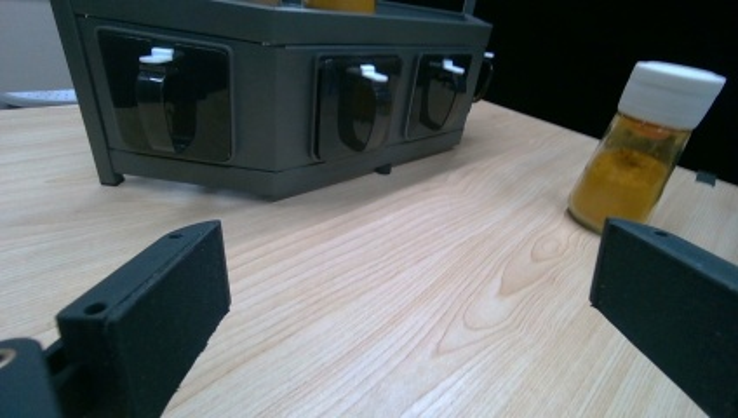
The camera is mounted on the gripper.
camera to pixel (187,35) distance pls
~23.8cm

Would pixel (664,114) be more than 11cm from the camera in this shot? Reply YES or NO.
YES

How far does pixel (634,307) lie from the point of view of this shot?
~8.5cm

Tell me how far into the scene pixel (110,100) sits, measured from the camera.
~25.9cm

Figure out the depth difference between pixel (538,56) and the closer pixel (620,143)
~58.6cm

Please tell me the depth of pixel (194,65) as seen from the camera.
~24.3cm

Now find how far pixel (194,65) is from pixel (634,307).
~26.1cm

